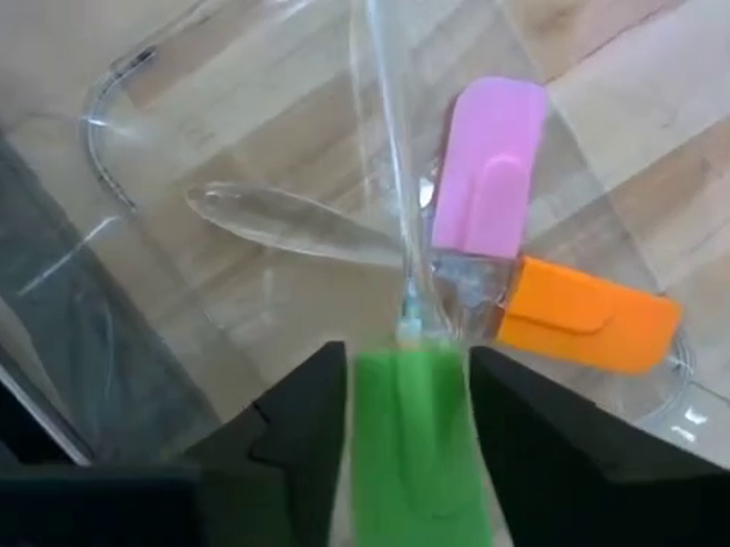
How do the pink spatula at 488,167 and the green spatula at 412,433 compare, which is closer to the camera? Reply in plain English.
Comparing the pink spatula at 488,167 with the green spatula at 412,433, the nearer to the camera is the green spatula.

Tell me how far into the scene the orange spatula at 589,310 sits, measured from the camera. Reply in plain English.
The depth of the orange spatula at 589,310 is 180 millimeters.

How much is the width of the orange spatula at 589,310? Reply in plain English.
The orange spatula at 589,310 is approximately 34 millimeters in width.

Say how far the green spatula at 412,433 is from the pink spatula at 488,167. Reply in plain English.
The green spatula at 412,433 and the pink spatula at 488,167 are 105 millimeters apart.

